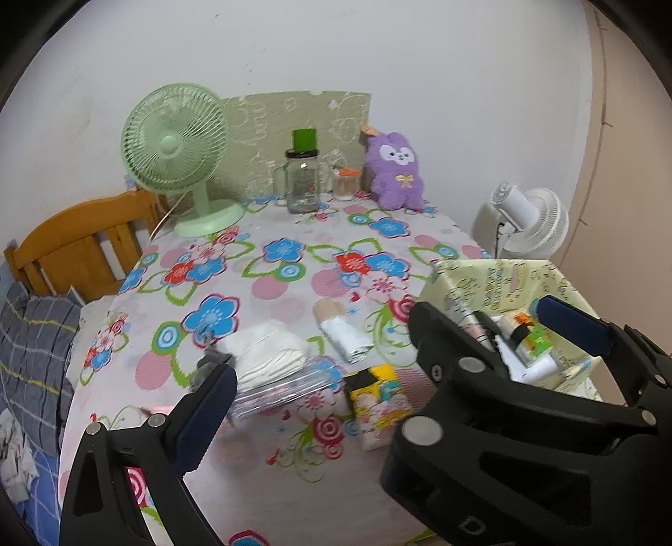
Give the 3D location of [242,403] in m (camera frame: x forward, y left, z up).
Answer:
(0.207, 0.086, -0.099)

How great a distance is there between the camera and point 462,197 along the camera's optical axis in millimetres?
764

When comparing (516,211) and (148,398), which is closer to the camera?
(148,398)

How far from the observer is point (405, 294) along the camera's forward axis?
35.4 cm

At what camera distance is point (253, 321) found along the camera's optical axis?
310mm

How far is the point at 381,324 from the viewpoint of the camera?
0.311 metres

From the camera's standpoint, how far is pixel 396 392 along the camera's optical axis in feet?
0.710

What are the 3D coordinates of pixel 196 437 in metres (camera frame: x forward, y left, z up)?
(0.068, 0.049, -0.049)

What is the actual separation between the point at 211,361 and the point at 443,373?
0.653ft

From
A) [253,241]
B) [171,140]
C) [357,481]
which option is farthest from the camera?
[253,241]

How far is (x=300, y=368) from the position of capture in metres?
0.232

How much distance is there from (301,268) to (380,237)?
6.69 inches

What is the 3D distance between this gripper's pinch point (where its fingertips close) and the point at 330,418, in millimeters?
122

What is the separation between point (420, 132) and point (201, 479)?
838 millimetres

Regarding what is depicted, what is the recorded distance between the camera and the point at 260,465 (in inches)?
7.11

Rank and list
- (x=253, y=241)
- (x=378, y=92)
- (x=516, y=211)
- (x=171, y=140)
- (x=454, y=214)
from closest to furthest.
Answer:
(x=171, y=140), (x=253, y=241), (x=378, y=92), (x=516, y=211), (x=454, y=214)

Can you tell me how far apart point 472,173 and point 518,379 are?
28.70 inches

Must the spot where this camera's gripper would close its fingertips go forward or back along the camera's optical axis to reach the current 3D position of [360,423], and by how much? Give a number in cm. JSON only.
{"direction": "forward", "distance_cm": 6.5}

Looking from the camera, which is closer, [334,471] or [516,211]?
[334,471]

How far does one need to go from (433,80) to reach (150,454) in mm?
835

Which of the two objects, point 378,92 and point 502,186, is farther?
point 502,186

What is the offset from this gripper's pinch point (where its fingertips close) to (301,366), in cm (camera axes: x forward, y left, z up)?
(10.1, 3.4, -3.3)

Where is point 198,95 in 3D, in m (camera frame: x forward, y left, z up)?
(0.285, 0.233, 0.329)

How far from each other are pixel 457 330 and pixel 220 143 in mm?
474

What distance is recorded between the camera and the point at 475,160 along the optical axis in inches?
26.65

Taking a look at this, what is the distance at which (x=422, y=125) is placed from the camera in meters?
0.586

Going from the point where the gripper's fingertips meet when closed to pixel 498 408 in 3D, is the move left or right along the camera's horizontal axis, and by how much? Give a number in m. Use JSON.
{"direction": "right", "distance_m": 0.037}
